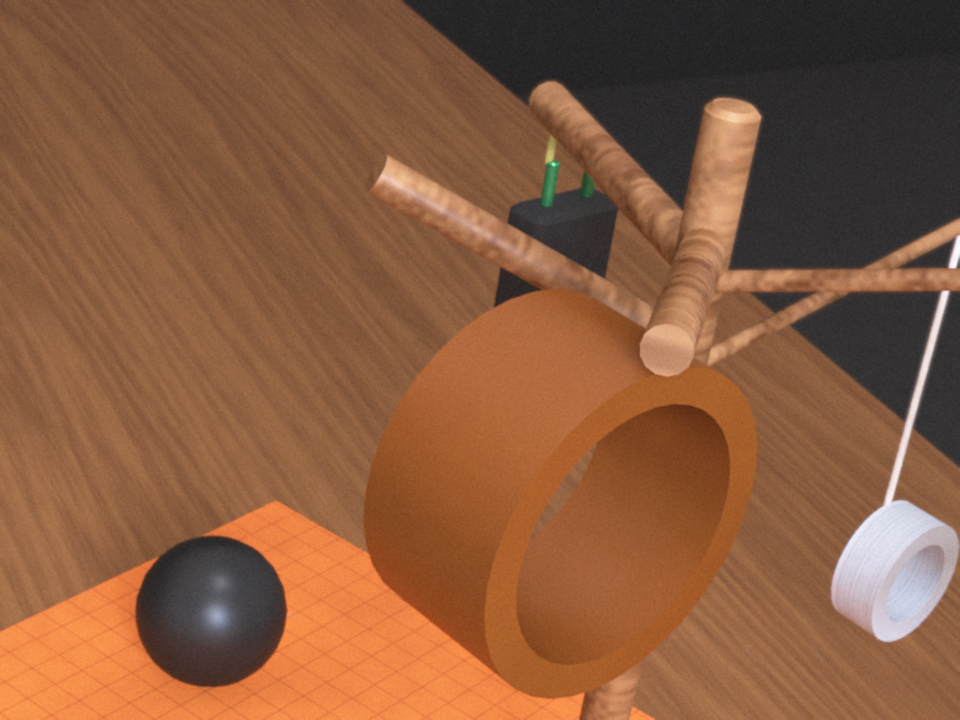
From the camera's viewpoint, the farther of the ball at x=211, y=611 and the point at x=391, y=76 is the point at x=391, y=76.
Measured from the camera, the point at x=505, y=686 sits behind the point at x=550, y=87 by 13.5 centimeters.
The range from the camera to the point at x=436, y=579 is 51.1 centimeters.
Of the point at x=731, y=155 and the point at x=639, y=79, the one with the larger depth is the point at x=639, y=79.
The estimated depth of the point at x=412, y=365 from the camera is 103.5 centimeters.
